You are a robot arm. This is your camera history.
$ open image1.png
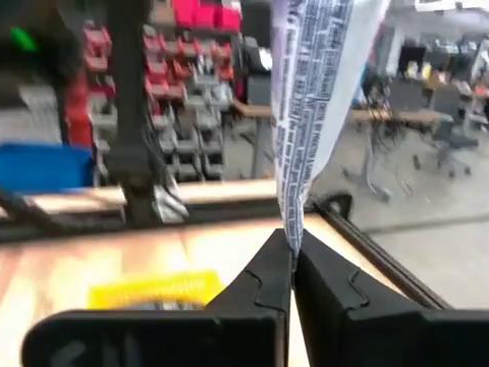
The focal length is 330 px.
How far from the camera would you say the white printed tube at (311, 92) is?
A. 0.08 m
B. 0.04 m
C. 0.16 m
A
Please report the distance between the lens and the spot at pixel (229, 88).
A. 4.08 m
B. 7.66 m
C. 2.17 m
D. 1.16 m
C
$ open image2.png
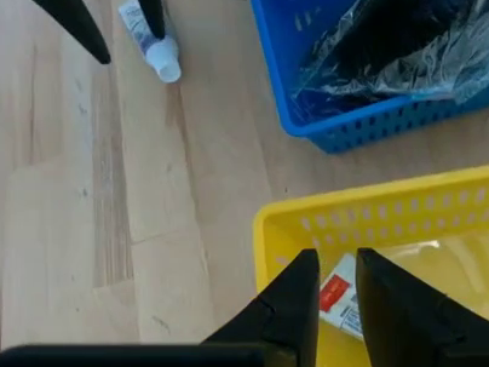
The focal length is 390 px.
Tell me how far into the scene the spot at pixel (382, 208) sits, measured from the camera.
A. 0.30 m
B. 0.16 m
B
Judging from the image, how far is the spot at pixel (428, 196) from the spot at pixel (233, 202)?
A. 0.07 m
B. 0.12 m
B
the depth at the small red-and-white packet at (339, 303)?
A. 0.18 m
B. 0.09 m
A
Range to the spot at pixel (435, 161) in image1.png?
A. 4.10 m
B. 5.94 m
A
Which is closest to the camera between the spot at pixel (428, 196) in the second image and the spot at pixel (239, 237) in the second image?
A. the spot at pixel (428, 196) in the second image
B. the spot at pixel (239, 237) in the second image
A
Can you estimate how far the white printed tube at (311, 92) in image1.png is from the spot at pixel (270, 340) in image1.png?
0.06 m.
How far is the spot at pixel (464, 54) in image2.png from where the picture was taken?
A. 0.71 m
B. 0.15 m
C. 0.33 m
B
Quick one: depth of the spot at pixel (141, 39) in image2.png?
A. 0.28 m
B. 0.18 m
A
